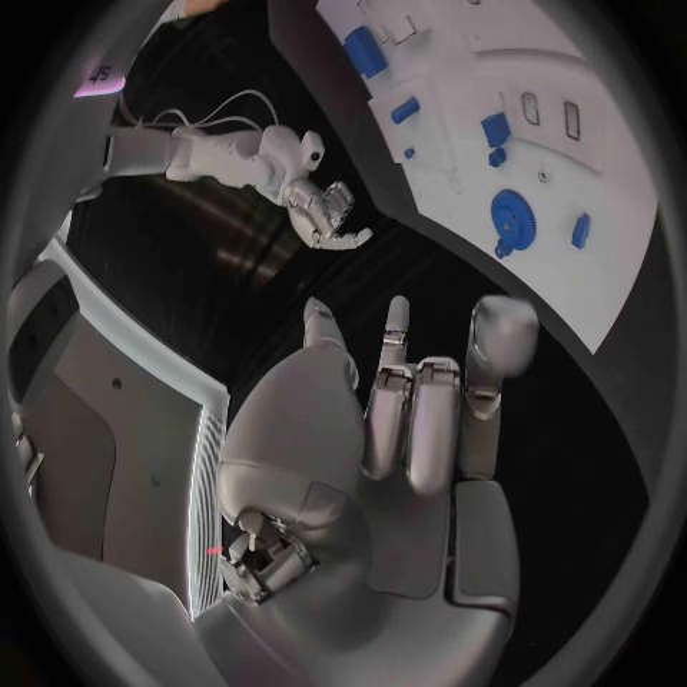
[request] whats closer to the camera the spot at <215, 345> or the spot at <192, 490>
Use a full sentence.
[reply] Comparing how far the spot at <215, 345> and the spot at <192, 490> are from the camera, the nearer is the spot at <192, 490>.
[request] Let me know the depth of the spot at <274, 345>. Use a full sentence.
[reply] The depth of the spot at <274, 345> is 53.4 inches.
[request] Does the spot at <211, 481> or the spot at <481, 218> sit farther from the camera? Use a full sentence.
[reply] Of the spot at <211, 481> and the spot at <481, 218>, the one farther from the camera is the spot at <211, 481>.
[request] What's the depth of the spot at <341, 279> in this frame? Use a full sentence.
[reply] The camera is separated from the spot at <341, 279> by 46.2 inches.
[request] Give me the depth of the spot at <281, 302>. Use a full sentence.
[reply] From where the picture was taken, the spot at <281, 302> is about 56.0 inches away.
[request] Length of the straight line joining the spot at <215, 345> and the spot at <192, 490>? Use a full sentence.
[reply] The straight-line distance between the spot at <215, 345> and the spot at <192, 490> is 34.0 inches.
